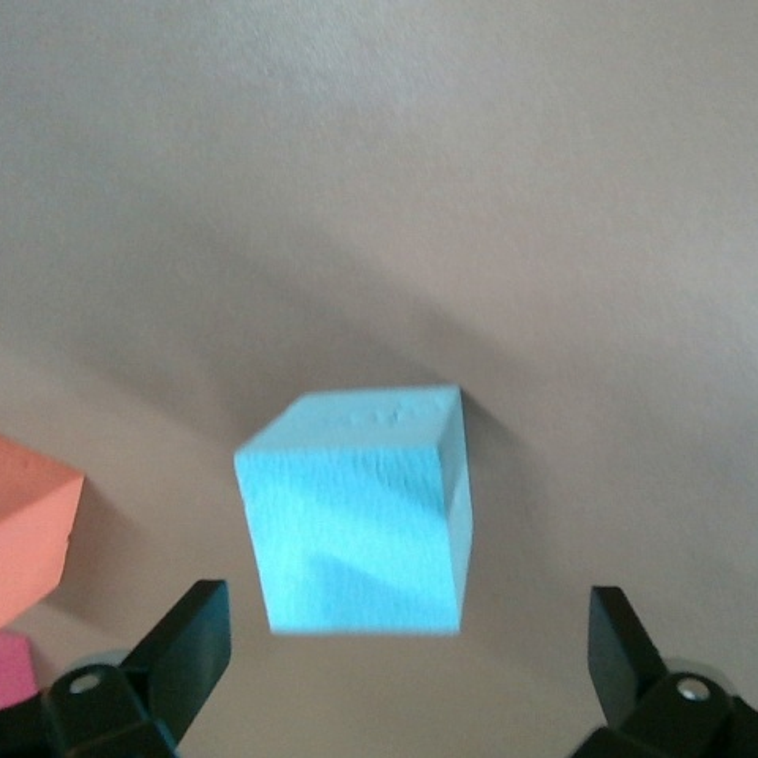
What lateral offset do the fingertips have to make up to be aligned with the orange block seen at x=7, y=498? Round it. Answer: Should be 15 centimeters to the left.
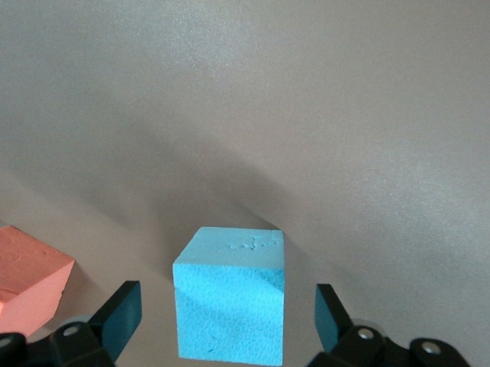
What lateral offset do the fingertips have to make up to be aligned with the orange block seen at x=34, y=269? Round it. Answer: Should be 14 centimeters to the left.
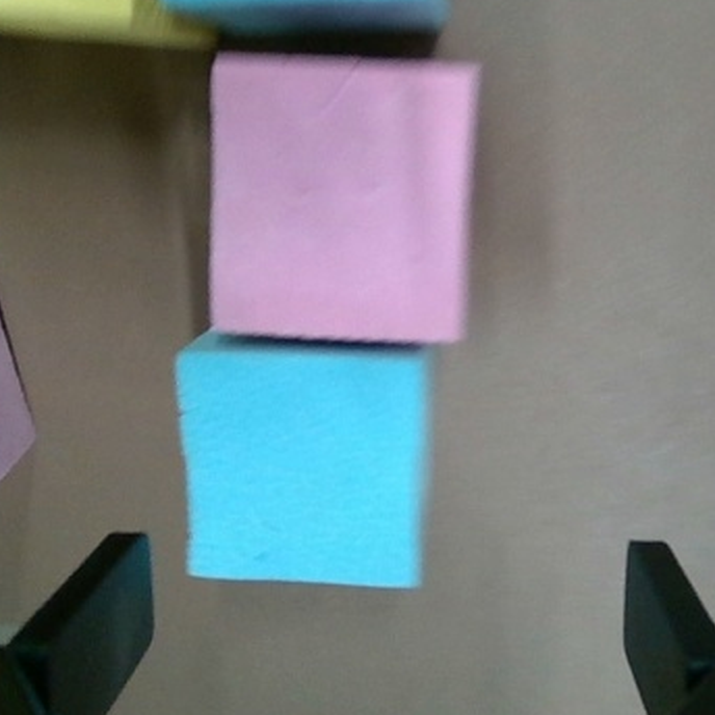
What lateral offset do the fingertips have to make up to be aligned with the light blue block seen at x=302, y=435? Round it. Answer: Should be 2 centimeters to the left.
